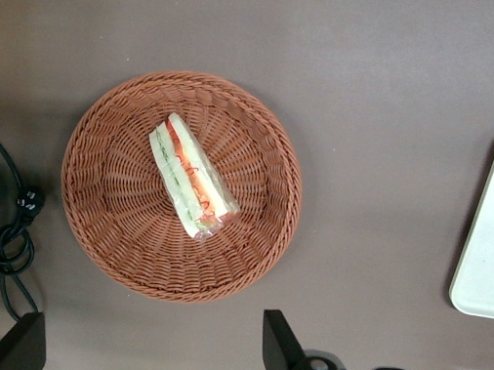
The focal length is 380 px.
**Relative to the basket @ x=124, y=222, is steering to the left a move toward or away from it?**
toward

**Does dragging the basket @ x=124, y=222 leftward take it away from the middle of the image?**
yes

